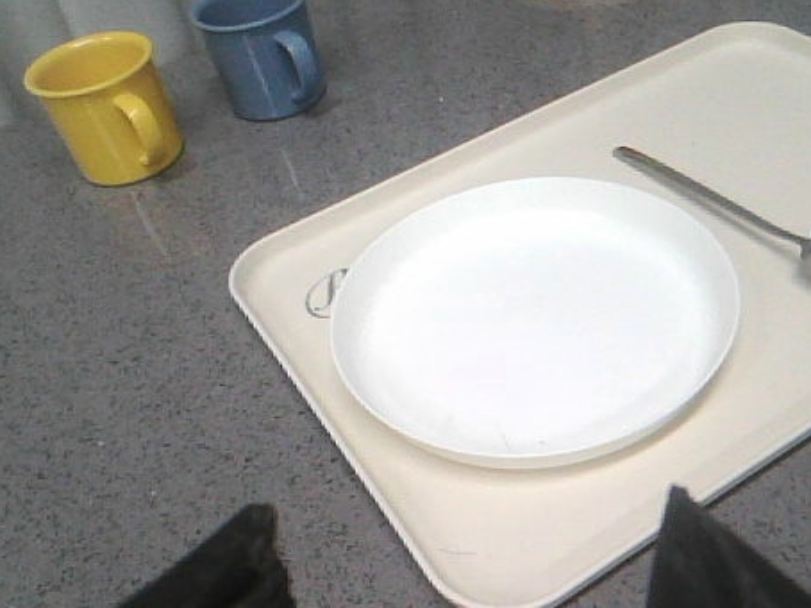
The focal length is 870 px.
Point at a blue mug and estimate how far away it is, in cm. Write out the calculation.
Position in the image: (252, 22)
Endpoints: (212, 58), (314, 40)
Size in pixels = sqrt((314 - 212)^2 + (58 - 40)^2) = 104 px
Physical size: about 6.7 cm
Depth = focal length * physical size / size in pixels = 870 * 6.7 / 104 = 56.0 cm
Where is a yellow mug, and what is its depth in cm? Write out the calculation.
Position in the image: (97, 84)
Endpoints: (79, 37), (128, 183)
Size in pixels = sqrt((128 - 79)^2 + (183 - 37)^2) = 154 px
Physical size: about 9.3 cm
Depth = focal length * physical size / size in pixels = 870 * 9.3 / 154 = 52.5 cm
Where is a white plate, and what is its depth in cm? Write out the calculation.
Position in the image: (531, 322)
Endpoints: (333, 341), (739, 304)
Size in pixels = sqrt((739 - 333)^2 + (341 - 304)^2) = 408 px
Physical size: about 17.9 cm
Depth = focal length * physical size / size in pixels = 870 * 17.9 / 408 = 38.2 cm
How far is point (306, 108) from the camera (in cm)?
58.5
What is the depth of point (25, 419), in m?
0.41
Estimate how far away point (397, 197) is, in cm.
49.1
